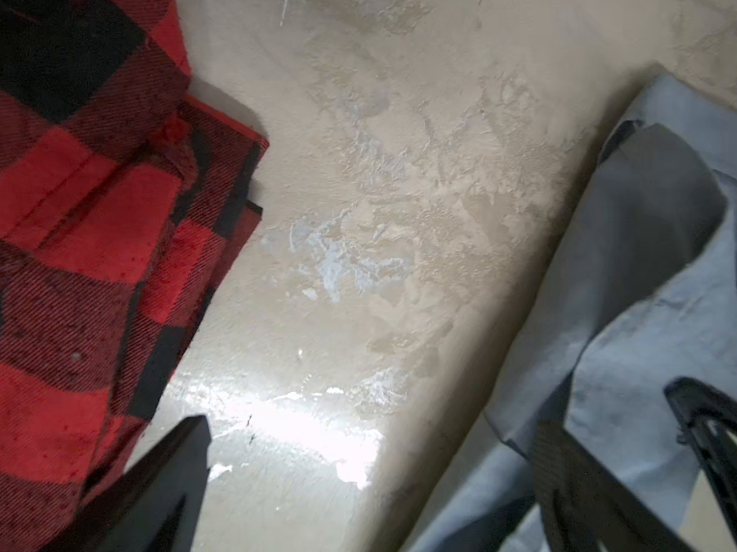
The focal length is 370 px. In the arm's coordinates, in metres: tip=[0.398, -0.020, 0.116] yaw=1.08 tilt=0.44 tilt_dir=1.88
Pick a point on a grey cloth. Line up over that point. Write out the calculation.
Grey cloth: at (670, 291)
Where the gripper would land: (302, 301)
Error right in the picture ≈ 0.152 m
Error up in the picture ≈ 0.013 m
Picture right, in the arm's axes = (cos(yaw), sin(yaw)) = (cos(1.08), sin(1.08)) = (0.471, 0.882)
Picture up, in the arm's axes = (-sin(yaw), cos(yaw)) = (-0.882, 0.471)
Move = error right × picture right + error up × picture up = 0.152 × (0.471, 0.882) + 0.013 × (-0.882, 0.471) = (0.060, 0.140) m
Target = tip + move = (0.398, -0.020) + (0.060, 0.140) = (0.458, 0.120) m
Length of the move = √(0.060² + 0.140²) = 0.152 m
Lined up to begin with (within 0.02 m)? 0.152 ≥ 0.02, so no
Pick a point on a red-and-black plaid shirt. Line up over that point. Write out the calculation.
Red-and-black plaid shirt: at (57, 216)
Where the gripper would land: (302, 301)
Error right in the picture ≈ -0.081 m
Error up in the picture ≈ 0.050 m
Picture right, in the arm's axes = (cos(yaw), sin(yaw)) = (cos(1.08), sin(1.08)) = (0.471, 0.882)
Picture up, in the arm's axes = (-sin(yaw), cos(yaw)) = (-0.882, 0.471)
Move = error right × picture right + error up × picture up = -0.081 × (0.471, 0.882) + 0.050 × (-0.882, 0.471) = (-0.082, -0.048) m
Target = tip + move = (0.398, -0.020) + (-0.082, -0.048) = (0.316, -0.068) m
Length of the move = √((-0.082)² + (-0.048)²) = 0.095 m
Lined up to begin with (within 0.02 m)? 0.095 ≥ 0.02, so no
